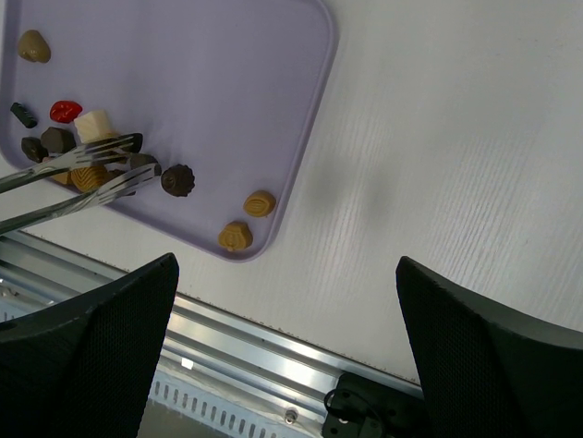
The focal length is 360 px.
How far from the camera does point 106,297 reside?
0.096 m

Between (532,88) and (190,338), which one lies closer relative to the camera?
(532,88)

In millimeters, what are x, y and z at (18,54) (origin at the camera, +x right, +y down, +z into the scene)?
(-257, -155, 337)

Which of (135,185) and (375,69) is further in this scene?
(135,185)

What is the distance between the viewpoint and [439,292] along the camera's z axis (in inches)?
4.11

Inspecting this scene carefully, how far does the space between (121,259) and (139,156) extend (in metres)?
0.112

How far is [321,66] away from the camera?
27.3 cm

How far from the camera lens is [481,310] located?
8.8 cm

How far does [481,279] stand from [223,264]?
214mm

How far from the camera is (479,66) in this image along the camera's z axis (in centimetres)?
24.5

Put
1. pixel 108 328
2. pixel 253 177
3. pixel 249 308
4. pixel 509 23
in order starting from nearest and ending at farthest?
pixel 108 328
pixel 509 23
pixel 253 177
pixel 249 308

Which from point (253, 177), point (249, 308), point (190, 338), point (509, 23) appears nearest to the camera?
point (509, 23)

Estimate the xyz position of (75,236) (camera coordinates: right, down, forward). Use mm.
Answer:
(-224, 18, 373)

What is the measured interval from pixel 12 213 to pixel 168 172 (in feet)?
0.717

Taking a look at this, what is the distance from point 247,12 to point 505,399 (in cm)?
29.8

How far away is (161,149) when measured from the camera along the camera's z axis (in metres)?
0.323

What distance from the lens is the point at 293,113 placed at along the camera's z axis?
28.5 cm

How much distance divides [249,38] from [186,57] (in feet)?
0.192

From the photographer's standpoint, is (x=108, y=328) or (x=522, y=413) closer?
(x=522, y=413)

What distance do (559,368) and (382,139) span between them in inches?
9.11

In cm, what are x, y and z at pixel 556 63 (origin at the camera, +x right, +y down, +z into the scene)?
(17.3, -10.2, 23.3)

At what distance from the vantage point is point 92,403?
0.086m

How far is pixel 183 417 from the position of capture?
37.4cm
